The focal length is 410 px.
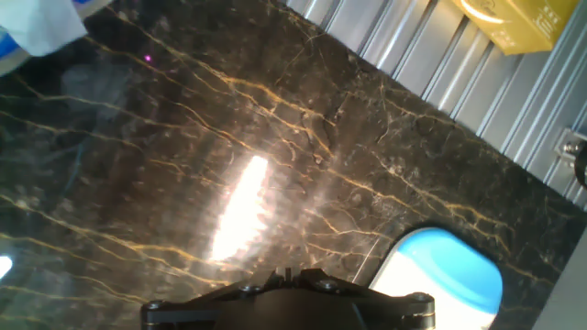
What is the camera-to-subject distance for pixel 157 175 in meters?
0.32

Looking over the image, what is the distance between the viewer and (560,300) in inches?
20.60

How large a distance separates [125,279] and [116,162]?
9.3 cm

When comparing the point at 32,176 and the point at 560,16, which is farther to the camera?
the point at 560,16

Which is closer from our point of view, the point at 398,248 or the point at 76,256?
the point at 76,256

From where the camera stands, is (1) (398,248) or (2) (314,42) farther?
(1) (398,248)

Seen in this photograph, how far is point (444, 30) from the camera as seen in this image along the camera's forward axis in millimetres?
386

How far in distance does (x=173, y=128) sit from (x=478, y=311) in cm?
34.7

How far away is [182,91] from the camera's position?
312 millimetres

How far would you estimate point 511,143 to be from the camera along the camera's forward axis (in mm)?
441

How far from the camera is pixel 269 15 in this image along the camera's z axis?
1.066 feet

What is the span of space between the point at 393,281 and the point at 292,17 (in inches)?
10.10

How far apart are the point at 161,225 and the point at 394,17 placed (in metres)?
0.26

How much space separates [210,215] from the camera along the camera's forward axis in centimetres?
33.9

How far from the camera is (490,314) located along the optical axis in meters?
0.43

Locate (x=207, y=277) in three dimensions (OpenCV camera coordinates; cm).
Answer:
(-7.4, 9.7, 34.8)

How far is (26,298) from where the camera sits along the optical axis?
0.988 feet

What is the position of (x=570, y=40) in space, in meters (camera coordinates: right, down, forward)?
(0.294, -0.129, 0.446)

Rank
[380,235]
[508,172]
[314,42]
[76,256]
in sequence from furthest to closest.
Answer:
[508,172] > [380,235] > [314,42] > [76,256]

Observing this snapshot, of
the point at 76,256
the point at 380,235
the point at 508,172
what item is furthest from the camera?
the point at 508,172

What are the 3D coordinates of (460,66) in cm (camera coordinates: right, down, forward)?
(15.8, -9.1, 40.0)

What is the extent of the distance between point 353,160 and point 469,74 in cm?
14.7

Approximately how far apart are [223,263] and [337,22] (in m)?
0.22
